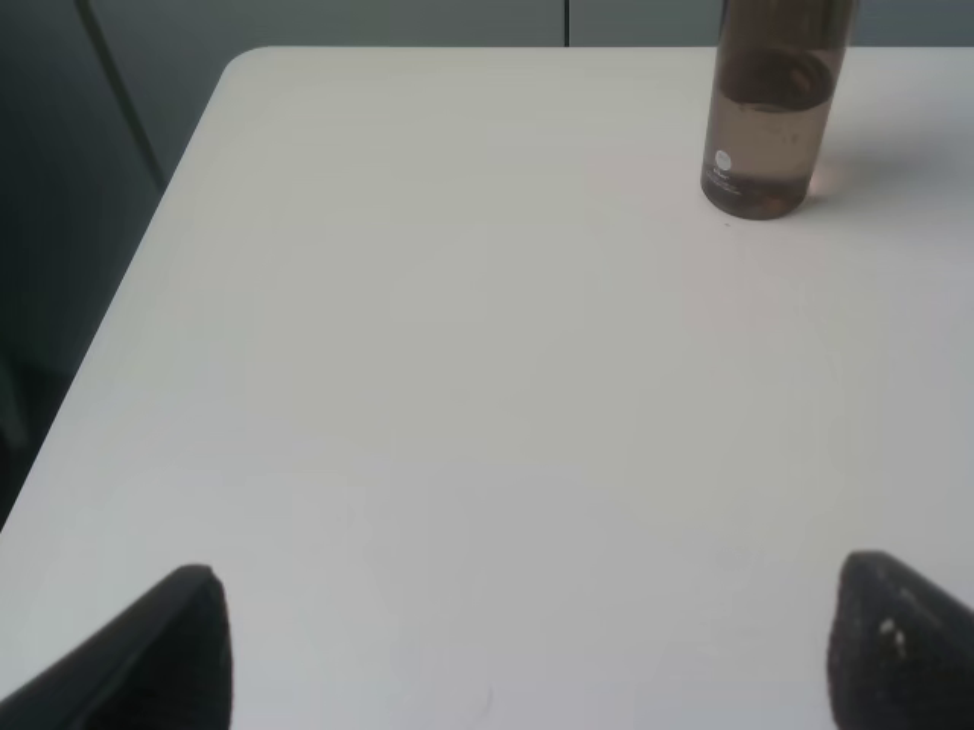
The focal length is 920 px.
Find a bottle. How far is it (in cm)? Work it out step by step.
Position in the image: (783, 46)
Edges: (713, 98), (829, 113)
Span in the image = sqrt((829 - 713)**2 + (113 - 98)**2) = 117 px
True span ~ 6.0 cm
Depth = focal length * true span / span in the image = 920 * 6.0 / 117 = 47.2 cm
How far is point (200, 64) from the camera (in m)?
0.897
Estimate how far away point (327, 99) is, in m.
0.645
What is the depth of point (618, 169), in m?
0.580
